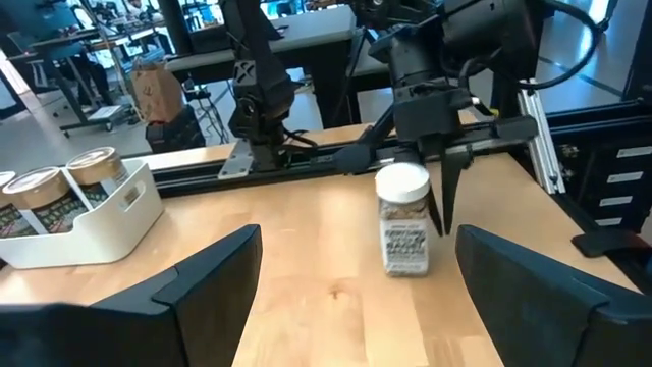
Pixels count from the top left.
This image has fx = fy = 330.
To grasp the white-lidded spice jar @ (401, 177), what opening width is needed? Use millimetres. ~43 mm
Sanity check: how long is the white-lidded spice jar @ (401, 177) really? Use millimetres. ~109 mm
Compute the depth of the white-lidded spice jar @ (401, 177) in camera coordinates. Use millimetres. ~292 mm
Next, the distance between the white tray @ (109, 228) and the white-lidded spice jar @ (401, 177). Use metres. ~0.354 m
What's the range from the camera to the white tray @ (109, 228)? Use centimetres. ~39.9 cm
